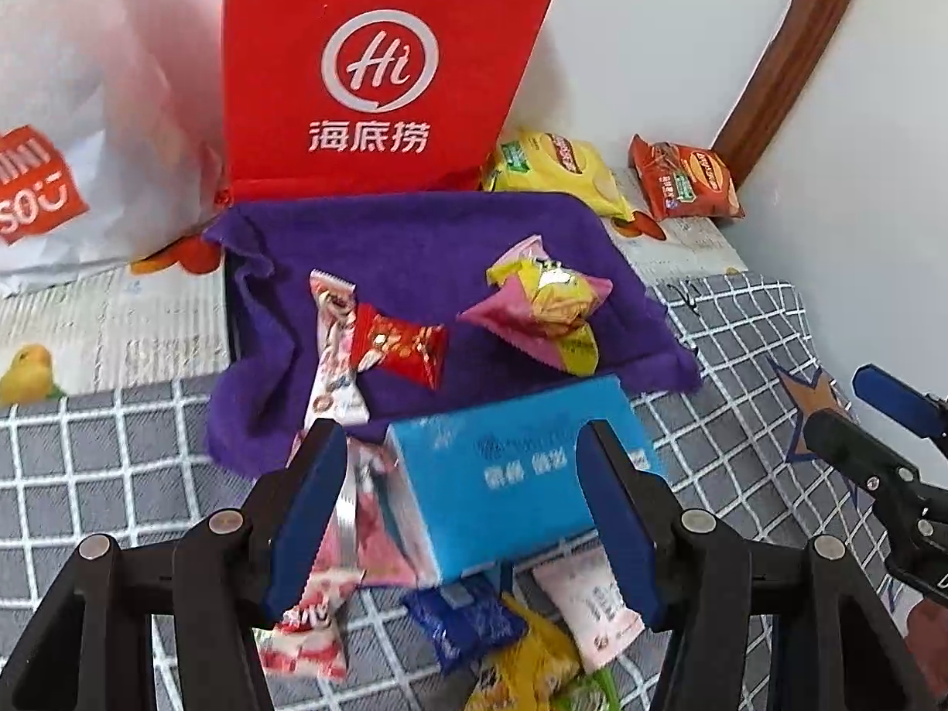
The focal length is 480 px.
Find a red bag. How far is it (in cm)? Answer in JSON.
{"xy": [381, 25], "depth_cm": 28.1}
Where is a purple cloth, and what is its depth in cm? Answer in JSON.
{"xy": [415, 256], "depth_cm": 40.1}
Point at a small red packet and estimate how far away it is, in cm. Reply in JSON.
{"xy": [412, 350], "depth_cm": 31.4}
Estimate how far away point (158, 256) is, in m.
0.337
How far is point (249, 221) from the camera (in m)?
0.350
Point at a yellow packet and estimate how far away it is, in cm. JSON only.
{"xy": [518, 678], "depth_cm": 17.5}
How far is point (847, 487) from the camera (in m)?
0.343
